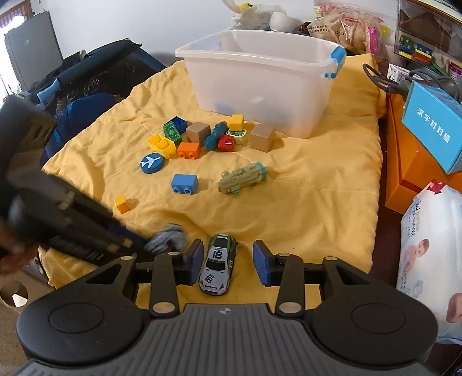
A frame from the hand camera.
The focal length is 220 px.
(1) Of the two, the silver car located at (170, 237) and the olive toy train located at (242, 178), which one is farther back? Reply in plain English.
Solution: That would be the olive toy train.
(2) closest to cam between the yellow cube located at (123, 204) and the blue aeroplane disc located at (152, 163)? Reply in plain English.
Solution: the yellow cube
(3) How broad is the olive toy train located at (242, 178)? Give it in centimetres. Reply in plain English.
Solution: Something like 2.5 cm.
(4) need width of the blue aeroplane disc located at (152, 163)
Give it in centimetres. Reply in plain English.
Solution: About 4.1 cm, judging by the image.
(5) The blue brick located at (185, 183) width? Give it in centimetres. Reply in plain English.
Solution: Around 3.6 cm, I'd say.
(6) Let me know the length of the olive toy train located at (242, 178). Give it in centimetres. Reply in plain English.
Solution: close to 6.4 cm
